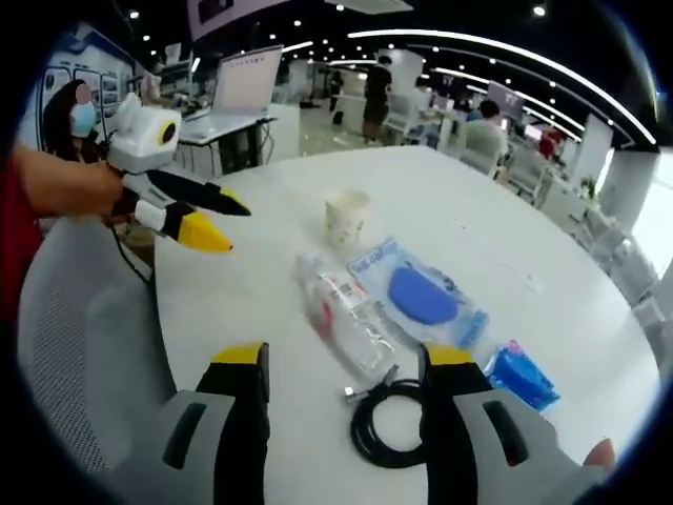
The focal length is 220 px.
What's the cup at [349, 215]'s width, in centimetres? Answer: 6.1 centimetres.
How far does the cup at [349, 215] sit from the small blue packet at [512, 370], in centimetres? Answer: 31.5 centimetres.
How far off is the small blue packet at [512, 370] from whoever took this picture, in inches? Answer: 7.3 inches.
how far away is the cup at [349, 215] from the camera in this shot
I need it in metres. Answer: 0.318 metres.
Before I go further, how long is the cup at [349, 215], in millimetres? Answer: 92 millimetres.
